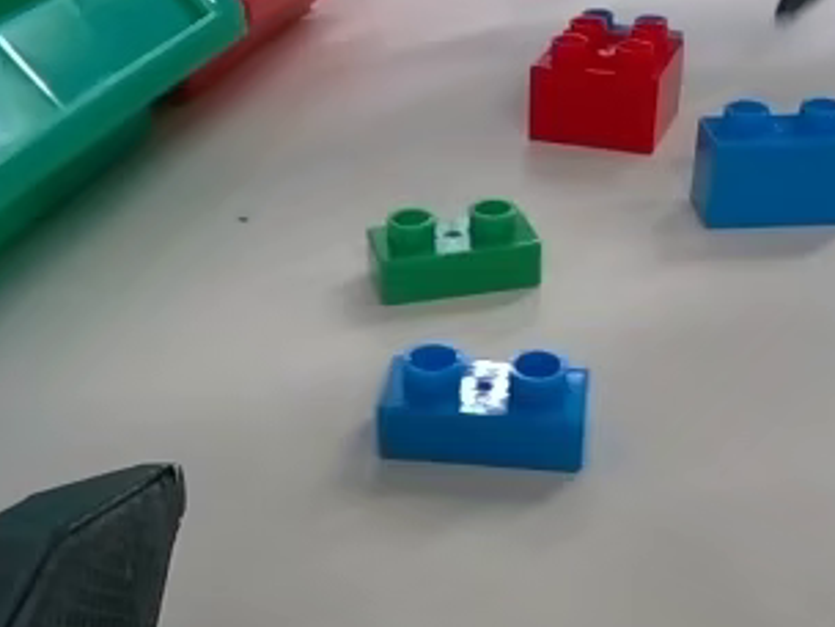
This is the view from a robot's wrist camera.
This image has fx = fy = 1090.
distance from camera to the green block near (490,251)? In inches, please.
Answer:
8.3 inches
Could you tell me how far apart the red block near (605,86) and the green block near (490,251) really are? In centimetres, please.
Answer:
7.7 centimetres
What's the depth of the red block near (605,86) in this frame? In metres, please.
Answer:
0.262 metres
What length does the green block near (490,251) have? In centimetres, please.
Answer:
3.3 centimetres
